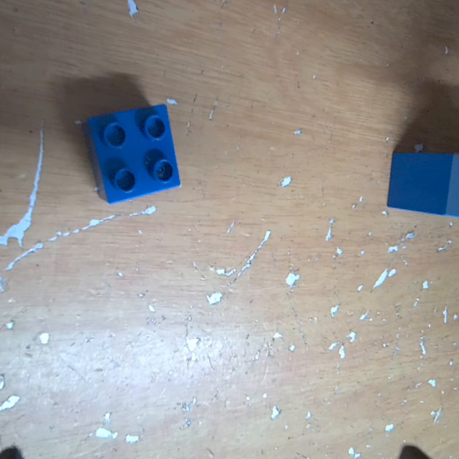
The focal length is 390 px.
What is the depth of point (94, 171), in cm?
16.6
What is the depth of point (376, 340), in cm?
27.5
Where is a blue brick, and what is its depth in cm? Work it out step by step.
Pixel: (131, 148)
Edge pixels: (91, 162), (173, 147)
Size in pixels = √((173 - 91)² + (162 - 147)²) = 83 px
Physical size ≈ 3.4 cm
Depth = focal length · physical size / size in pixels = 390 · 3.4 / 83 = 16.0 cm
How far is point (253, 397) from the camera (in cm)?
23.6
